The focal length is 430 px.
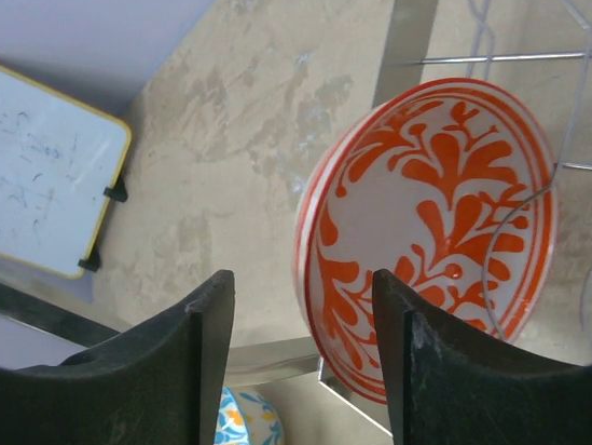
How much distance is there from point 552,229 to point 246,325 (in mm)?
274

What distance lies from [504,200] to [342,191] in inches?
2.75

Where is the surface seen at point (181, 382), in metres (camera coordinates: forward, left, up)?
(0.082, 0.022, -0.031)

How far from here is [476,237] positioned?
18.7 cm

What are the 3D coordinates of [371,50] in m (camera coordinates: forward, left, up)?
(0.291, -0.052, 0.118)

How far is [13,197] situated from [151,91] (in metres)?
0.26

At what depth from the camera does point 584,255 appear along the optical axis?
0.616 ft

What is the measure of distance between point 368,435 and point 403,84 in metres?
0.22

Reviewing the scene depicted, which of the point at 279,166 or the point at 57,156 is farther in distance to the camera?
the point at 57,156

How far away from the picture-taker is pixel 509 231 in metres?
0.18

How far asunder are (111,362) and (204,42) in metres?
0.46

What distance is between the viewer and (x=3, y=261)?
0.68 meters

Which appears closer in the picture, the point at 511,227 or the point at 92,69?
the point at 511,227

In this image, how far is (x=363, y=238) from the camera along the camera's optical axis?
0.18 m

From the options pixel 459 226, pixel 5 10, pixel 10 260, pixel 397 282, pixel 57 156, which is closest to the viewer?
pixel 397 282

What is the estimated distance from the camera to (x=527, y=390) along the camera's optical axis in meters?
0.04

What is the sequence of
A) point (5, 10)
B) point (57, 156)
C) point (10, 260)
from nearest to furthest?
1. point (5, 10)
2. point (57, 156)
3. point (10, 260)

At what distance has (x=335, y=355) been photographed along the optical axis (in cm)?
13.9

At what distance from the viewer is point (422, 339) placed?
8.4 centimetres

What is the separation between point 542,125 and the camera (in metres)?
0.20

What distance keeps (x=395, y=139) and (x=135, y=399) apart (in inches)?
5.41

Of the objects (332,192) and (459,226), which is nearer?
(332,192)

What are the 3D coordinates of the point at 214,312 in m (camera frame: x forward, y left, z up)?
(0.110, 0.021, -0.023)
